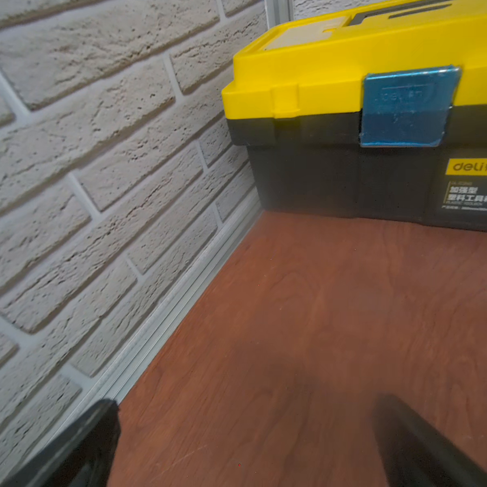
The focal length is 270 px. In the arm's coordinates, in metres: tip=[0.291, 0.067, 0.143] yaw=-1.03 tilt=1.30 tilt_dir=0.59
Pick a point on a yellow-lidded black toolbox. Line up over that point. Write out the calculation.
Yellow-lidded black toolbox: at (462, 114)
Spot straight below the gripper: (289, 484)
Error right in the picture ≈ 0.172 m
Error up in the picture ≈ 0.192 m
Picture right, in the arm's axes = (cos(yaw), sin(yaw)) = (cos(-1.03), sin(-1.03)) = (0.515, -0.857)
Picture up, in the arm's axes = (-sin(yaw), cos(yaw)) = (0.857, 0.515)
Move = error right × picture right + error up × picture up = 0.172 × (0.515, -0.857) + 0.192 × (0.857, 0.515) = (0.253, -0.049) m
Target = tip + move = (0.291, 0.067) + (0.253, -0.049) = (0.544, 0.018) m
Distance to move = √(0.253² + (-0.049)²) = 0.258 m
Lined up already (within 0.02 m)? 0.258 ≥ 0.02, so no
